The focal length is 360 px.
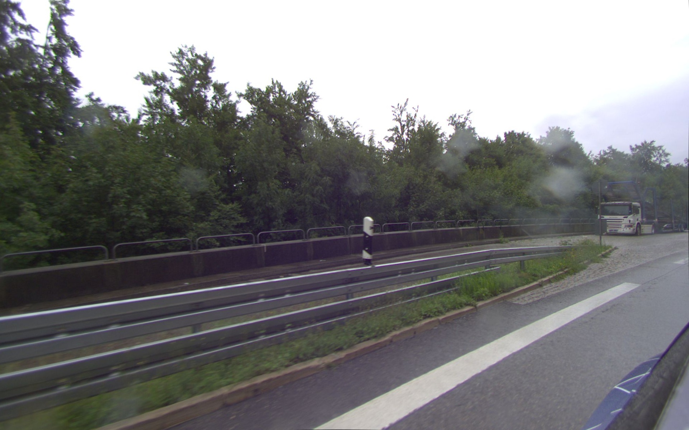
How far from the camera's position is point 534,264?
8725 millimetres

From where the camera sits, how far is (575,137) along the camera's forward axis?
55.1 m

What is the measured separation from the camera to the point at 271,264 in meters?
11.9

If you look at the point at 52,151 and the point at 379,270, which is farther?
the point at 52,151

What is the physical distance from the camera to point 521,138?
53.5m

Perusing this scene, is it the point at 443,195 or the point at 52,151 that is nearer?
the point at 52,151

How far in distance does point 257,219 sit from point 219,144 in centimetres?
707

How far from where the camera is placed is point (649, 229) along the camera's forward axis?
29.0m

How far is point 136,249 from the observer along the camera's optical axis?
13.2 m

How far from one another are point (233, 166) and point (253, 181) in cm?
293

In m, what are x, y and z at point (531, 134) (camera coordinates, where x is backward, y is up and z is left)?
(-54.96, 11.29, -29.55)

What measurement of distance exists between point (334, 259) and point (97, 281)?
23.6ft

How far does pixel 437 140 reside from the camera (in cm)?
2840

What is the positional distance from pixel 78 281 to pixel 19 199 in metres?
5.64

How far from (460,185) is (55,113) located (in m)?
26.0

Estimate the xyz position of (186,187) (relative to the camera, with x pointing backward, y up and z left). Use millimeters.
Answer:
(-16137, 1005, 6968)

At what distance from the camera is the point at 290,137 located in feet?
80.6

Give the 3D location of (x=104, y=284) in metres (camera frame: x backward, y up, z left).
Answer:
(-8.73, -1.74, 5.78)

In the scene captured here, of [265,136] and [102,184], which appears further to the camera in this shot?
[265,136]

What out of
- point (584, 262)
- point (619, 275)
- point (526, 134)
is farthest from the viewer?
point (526, 134)

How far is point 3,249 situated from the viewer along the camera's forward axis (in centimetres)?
966

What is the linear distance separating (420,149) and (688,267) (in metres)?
18.7

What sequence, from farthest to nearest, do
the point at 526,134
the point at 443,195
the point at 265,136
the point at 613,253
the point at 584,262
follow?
the point at 526,134, the point at 443,195, the point at 265,136, the point at 613,253, the point at 584,262
